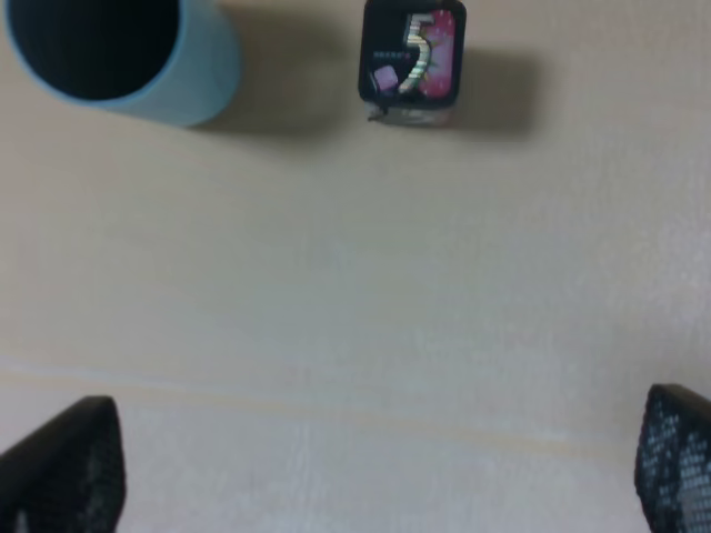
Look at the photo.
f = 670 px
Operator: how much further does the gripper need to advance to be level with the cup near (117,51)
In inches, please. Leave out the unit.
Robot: 9.4
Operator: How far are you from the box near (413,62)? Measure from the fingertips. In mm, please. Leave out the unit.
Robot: 185
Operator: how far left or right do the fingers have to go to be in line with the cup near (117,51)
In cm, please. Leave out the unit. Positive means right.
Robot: -11.6
